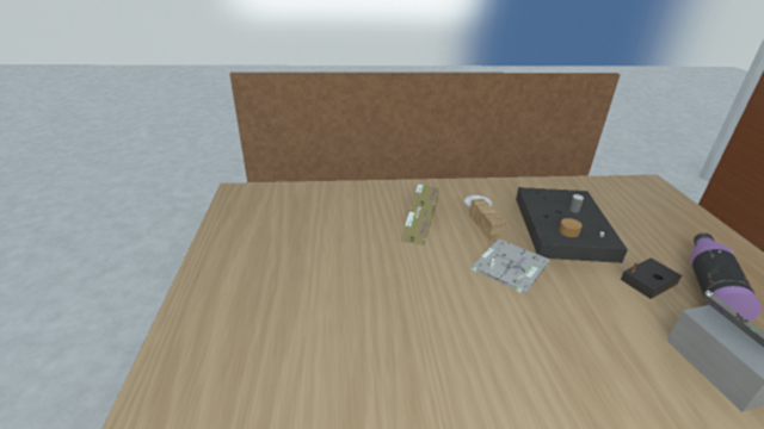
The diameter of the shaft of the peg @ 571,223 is 36 millimetres.
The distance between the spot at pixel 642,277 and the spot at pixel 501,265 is 227 millimetres.
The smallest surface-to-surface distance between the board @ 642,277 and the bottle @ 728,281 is 21 millimetres.
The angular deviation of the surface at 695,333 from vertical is 0°.
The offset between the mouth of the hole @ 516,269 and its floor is 7 millimetres.
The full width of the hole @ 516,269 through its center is 28 millimetres.
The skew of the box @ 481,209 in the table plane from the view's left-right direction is 75°.
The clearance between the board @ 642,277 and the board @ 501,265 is 117 millimetres.
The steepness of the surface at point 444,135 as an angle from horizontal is 90°.
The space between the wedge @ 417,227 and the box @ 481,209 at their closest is 71 millimetres.
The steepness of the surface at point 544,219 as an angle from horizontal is 0°.
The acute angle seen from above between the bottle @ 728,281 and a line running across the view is 70°.
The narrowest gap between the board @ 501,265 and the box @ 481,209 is 7 millimetres.
